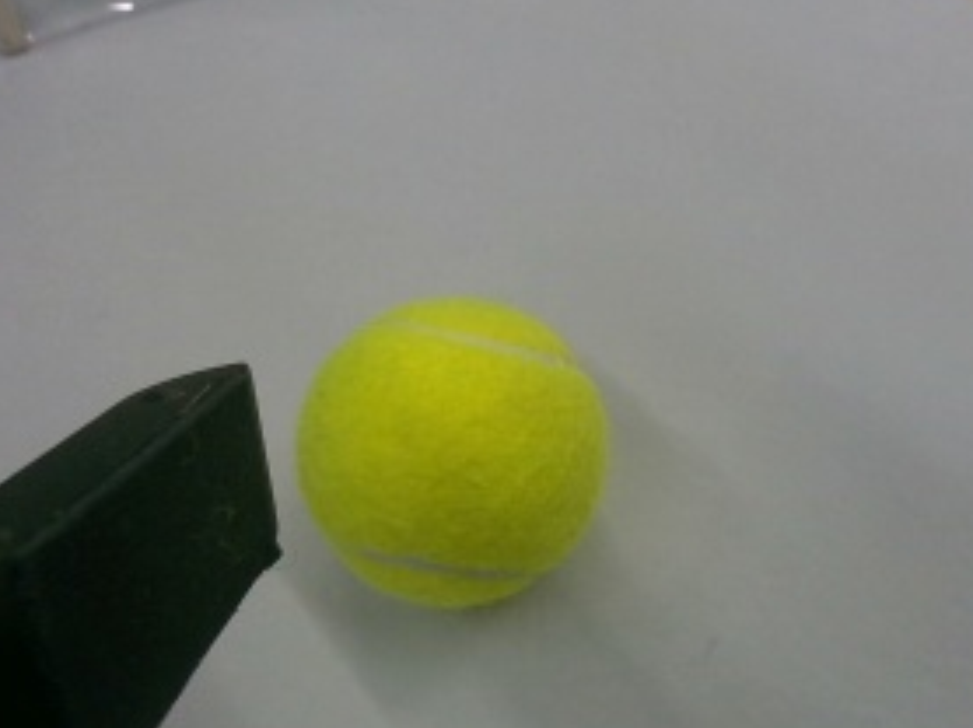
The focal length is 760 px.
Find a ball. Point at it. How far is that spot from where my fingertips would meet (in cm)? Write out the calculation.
Where the fingertips would meet: at (650, 446), depth ≈ 11.2 cm
Ball: at (453, 449), depth ≈ 13.6 cm
Forward = object depth - fingertip depth = 13.6 - 11.2 = 2.4 cm
Right of the fingertips ≈ -3.3 cm
Down from the fingertips ≈ 0.2 cm
Straight-line distance = sqrt(forward^2 + right^2 + down^2) = sqrt(2.4^2 + (-3.3)^2 + 0.2^2) = 4.1 cm
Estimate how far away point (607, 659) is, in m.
0.173
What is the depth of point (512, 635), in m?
0.176
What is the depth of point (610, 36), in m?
0.338
